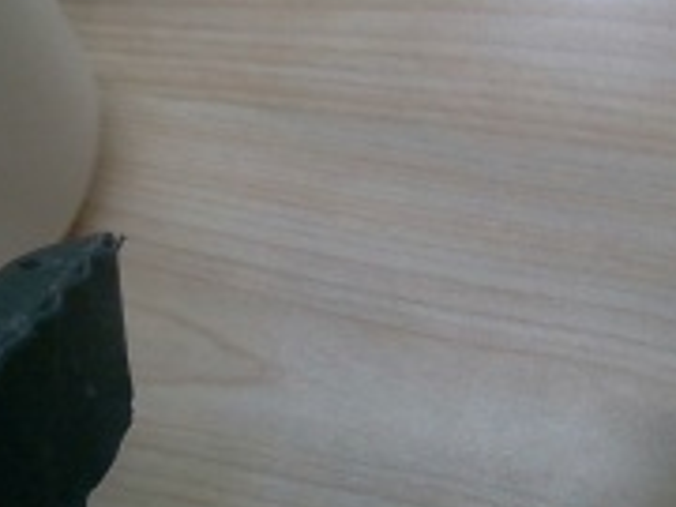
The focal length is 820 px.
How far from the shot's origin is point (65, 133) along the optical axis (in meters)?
0.121

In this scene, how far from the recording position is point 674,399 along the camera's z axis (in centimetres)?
11.6

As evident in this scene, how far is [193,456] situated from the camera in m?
0.119

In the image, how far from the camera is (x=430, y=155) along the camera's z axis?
141 mm

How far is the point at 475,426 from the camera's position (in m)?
0.117

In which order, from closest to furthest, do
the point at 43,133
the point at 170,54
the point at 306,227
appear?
the point at 43,133 → the point at 306,227 → the point at 170,54

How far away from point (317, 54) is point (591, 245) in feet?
0.208

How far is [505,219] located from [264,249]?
4.0 cm

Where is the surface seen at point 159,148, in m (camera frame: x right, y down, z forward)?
(-0.032, -0.019, 0.147)

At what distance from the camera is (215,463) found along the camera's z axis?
0.118 meters

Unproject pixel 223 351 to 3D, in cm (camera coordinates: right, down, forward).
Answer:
(-1.7, 1.5, 12.6)

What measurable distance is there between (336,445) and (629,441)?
0.135ft

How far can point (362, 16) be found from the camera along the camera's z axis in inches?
6.28

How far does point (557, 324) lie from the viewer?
0.404ft

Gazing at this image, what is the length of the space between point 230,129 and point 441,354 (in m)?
0.057

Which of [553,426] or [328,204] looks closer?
[553,426]

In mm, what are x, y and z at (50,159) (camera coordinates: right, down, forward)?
(-40, -13, 115)

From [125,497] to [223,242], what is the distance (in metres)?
0.042

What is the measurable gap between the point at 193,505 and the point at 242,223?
1.81 inches

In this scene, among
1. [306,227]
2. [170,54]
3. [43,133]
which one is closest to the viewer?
[43,133]

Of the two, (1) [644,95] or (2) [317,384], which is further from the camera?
(1) [644,95]

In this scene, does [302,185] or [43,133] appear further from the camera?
[302,185]

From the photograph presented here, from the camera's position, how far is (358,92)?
15.0 cm
